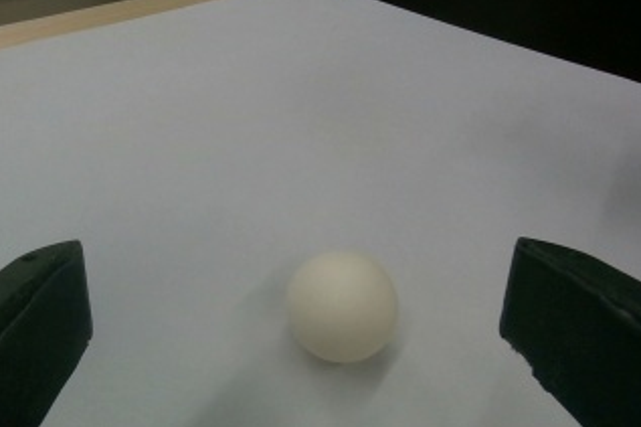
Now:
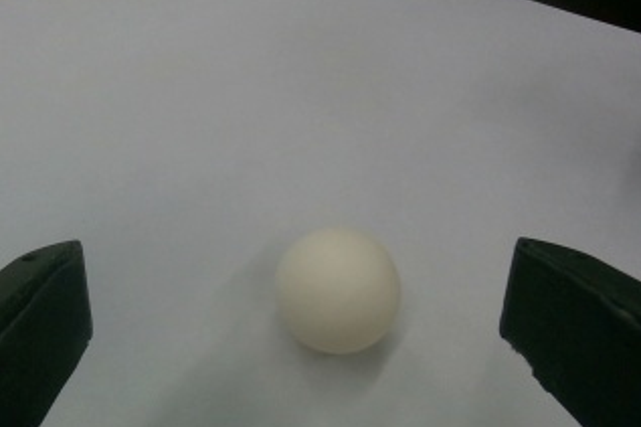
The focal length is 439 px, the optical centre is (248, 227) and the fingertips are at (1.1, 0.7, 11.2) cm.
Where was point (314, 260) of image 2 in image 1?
[321, 279]
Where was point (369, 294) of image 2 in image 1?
[371, 308]
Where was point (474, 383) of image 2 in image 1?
[470, 389]
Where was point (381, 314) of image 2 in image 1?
[382, 326]
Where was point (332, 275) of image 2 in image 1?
[337, 290]
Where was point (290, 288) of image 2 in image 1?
[299, 302]
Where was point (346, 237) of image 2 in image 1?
[350, 258]
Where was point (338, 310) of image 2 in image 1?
[343, 321]
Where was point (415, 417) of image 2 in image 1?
[415, 421]
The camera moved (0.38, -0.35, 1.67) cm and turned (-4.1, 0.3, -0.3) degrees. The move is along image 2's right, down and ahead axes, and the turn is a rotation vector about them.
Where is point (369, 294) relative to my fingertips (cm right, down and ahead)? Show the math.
Same point in image 1: (371, 308)
Lens distortion: small
Without the rotation = (371, 308) rotated by (4.1, -0.3, 0.3) degrees = (367, 276)
Parallax in y = 276 - 294 = -18 px
Pixels from centre = 276 - 227 = 49 px
Depth = (focal length * move down - pixels from centre * move ahead) / parallax = (439 * (-0.35) - 49 * 1.67) / (-18) = (-153.65 - 81.83) / (-18) = -235.48 / (-18) = 13.1 cm
Right of the camera = (x - centre x) * depth / focal length = (369 - 248) * 13.1 / 439 = 3.6 cm
Down from the camera = (y - centre y) * depth / focal length = (294 - 227) * 13.1 / 439 = 2.0 cm
From the fingertips = (right, down, depth) - fingertips = (3.6, 2.0, 13.1) - (1.1, 0.7, 11.2) = (2.5, 1.3, 1.9) cm
Would closing now pinch that exact spot? no
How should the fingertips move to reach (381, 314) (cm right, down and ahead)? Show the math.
Same point in image 1: (382, 326)
Lens distortion: small
Without the rotation = (382, 326) rotated by (4.1, -0.3, 0.3) degrees = (377, 294)
Parallax in y = 294 - 314 = -20 px
Pixels from centre = 294 - 227 = 67 px
Depth = (focal length * move down - pixels from centre * move ahead) / parallax = (439 * (-0.35) - 67 * 1.67) / (-20) = (-153.65 - 111.89) / (-20) = -265.54 / (-20) = 13.3 cm
Right of the camera = (x - centre x) * depth / focal length = (381 - 248) * 13.3 / 439 = 4.0 cm
Down from the camera = (y - centre y) * depth / focal length = (314 - 227) * 13.3 / 439 = 2.6 cm
From the fingertips = (right, down, depth) - fingertips = (4.0, 2.6, 13.3) - (1.1, 0.7, 11.2) = (2.9, 1.9, 2.1) cm
Would closing now pinch that exact spot? no
